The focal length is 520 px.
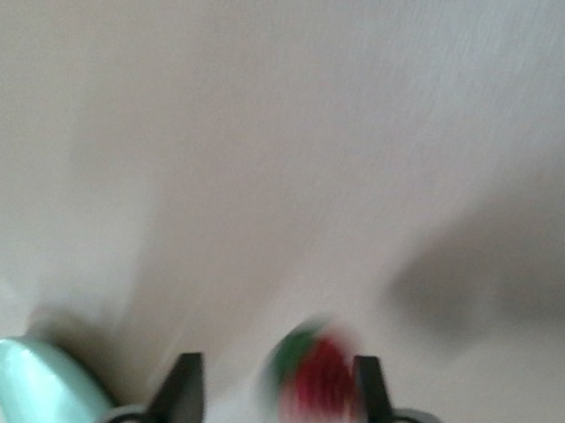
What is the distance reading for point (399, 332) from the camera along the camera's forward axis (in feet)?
0.691

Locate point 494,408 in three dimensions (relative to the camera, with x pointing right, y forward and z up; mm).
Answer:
(81, 195, -76)

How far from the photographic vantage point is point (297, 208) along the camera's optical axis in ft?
0.727

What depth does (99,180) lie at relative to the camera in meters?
0.305

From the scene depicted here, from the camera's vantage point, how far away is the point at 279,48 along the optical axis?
20.0 cm

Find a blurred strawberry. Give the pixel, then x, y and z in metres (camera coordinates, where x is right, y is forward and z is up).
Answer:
(316, 376), at (0.011, 0.161, -0.051)

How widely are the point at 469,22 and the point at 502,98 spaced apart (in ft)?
0.084

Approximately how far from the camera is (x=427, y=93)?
6.66 inches

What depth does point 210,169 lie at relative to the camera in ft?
0.807

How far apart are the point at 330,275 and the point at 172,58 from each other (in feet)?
0.396

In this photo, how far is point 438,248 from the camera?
0.612ft

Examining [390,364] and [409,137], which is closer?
[409,137]

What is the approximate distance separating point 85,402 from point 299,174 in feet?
0.802

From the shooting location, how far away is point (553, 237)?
160mm

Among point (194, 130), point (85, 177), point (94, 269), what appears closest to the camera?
point (194, 130)

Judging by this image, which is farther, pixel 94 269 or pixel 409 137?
pixel 94 269

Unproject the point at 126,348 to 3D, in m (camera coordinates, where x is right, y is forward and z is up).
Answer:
(-0.103, 0.354, -0.091)

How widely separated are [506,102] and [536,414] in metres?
0.114
